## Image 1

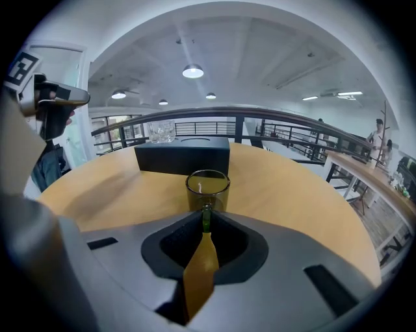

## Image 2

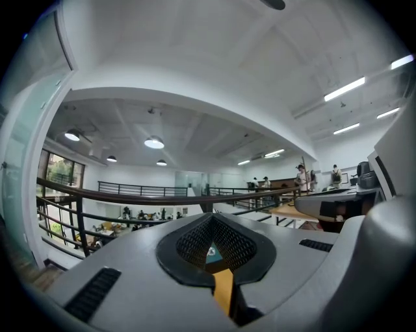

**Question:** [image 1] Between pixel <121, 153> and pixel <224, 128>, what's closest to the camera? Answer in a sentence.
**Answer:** Between pixel <121, 153> and pixel <224, 128>, the one more in the foreground is pixel <121, 153>.

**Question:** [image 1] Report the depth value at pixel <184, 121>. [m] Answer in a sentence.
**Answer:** The camera sees pixel <184, 121> at a depth of 6.07m.

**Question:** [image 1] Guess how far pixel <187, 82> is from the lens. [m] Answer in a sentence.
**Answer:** From the lens, pixel <187, 82> is about 4.19m away.

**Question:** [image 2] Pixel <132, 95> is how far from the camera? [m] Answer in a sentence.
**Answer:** The camera is separated from pixel <132, 95> by 0.86m.

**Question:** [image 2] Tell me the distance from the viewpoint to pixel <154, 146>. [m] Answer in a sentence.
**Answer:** The distance between the lens and pixel <154, 146> is 2.40m.

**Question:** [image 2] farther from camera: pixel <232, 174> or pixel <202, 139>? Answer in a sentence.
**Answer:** Out of pixel <232, 174> and pixel <202, 139>, the one further from the camera is pixel <232, 174>.

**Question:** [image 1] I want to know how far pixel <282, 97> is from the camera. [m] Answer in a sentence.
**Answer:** The distance between the lens and pixel <282, 97> is 4.14m.

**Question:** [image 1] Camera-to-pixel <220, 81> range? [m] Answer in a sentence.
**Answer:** Pixel <220, 81> sits 4.11m from the camera.

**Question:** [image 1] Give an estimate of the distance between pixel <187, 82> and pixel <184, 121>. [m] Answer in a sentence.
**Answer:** The actual distance between pixel <187, 82> and pixel <184, 121> is close to 2.41m.

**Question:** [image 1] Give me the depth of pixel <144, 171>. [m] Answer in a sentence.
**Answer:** Seen from the camera, pixel <144, 171> lies at a depth of 0.24m.

